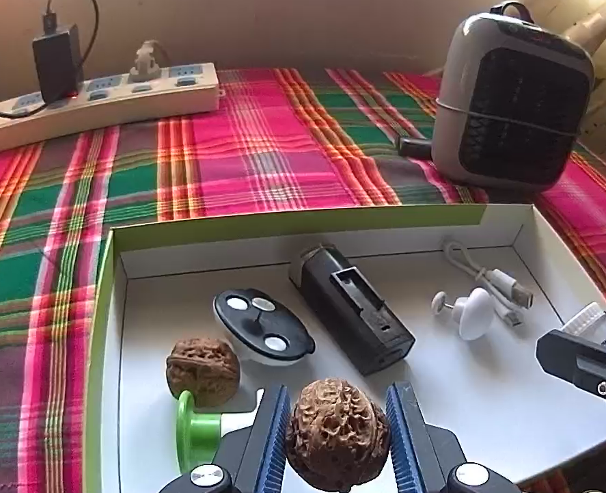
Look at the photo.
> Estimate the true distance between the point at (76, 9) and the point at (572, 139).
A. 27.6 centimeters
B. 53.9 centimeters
B.
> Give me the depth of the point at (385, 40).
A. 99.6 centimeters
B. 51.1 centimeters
B.
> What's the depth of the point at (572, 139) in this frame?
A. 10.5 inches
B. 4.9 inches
A.
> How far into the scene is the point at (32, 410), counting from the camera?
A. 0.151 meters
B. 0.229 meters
A.
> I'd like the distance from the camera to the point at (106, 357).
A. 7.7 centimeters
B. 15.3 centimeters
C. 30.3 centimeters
B.
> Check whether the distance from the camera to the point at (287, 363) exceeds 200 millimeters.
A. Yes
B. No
B.
